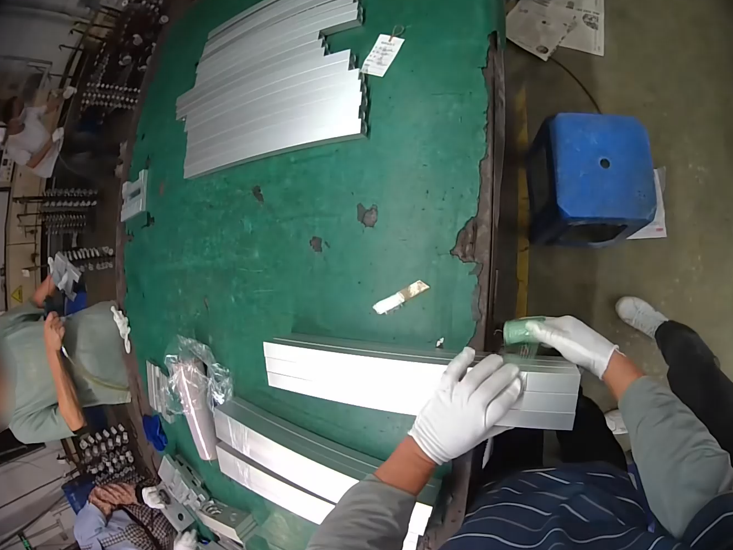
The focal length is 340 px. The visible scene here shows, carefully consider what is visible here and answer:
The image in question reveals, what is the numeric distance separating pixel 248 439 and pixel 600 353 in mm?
629

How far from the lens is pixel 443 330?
1.652 feet

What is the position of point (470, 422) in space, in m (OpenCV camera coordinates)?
(0.120, 0.176, 0.362)

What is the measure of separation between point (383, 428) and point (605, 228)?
40.79 inches

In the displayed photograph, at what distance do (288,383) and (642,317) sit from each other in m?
1.050

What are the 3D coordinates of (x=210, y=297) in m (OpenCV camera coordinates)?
(-0.354, 0.044, 0.706)

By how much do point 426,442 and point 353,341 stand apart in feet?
0.732

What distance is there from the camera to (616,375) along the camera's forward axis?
1.087 feet

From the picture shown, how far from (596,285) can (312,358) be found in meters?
0.968

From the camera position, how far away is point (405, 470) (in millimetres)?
361

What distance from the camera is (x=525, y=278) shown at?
3.515 feet

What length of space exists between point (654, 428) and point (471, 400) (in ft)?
0.767

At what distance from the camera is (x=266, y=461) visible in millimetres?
566

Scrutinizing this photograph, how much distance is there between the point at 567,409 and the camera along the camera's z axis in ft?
1.144

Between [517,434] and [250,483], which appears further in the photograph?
[517,434]

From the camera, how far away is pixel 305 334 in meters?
0.604

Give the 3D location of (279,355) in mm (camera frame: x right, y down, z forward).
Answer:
(-149, 130, 545)

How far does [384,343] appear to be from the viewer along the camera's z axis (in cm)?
54.3

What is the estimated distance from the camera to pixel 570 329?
1.307ft
